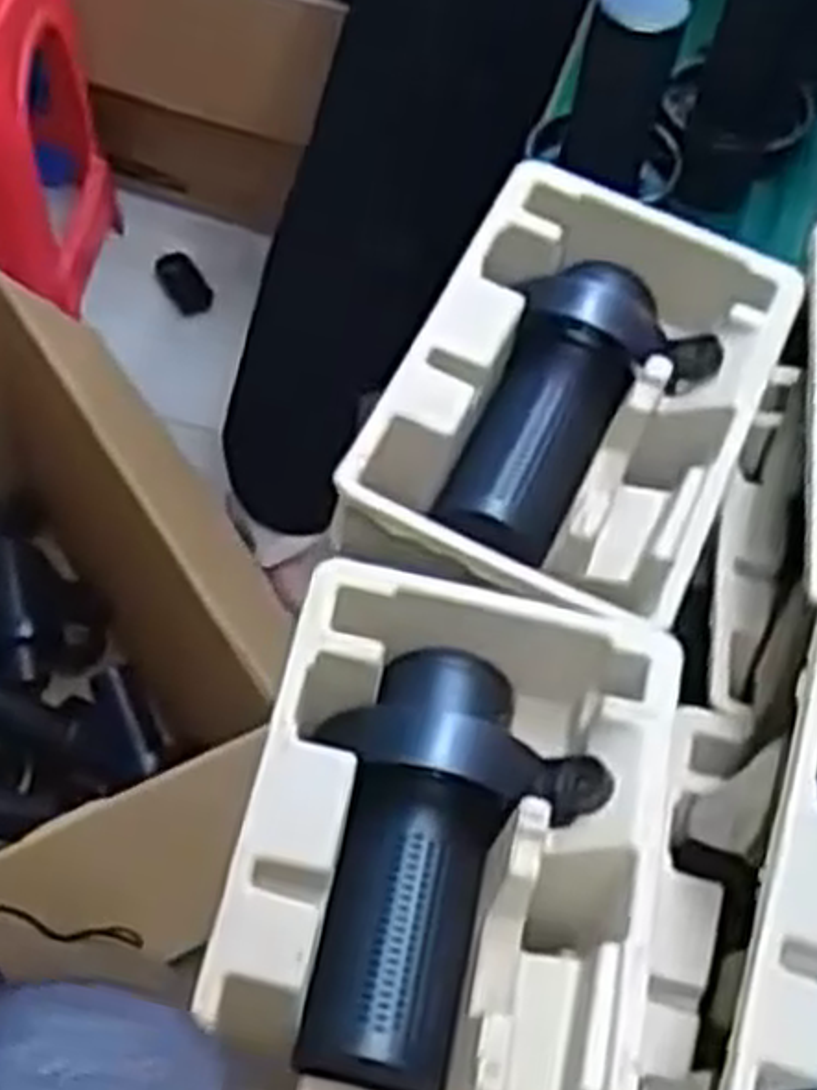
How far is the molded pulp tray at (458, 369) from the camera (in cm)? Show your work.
Opposite edges: (649, 208), (491, 588)
Actual size ≈ 18.3 cm
Apparent size = √((649 - 491)² + (588 - 208)²) = 412 px
Focal length ≈ 1360 px
Distance = focal length × actual size / apparent size = 1360 × 18.3 / 412 = 60.4 cm
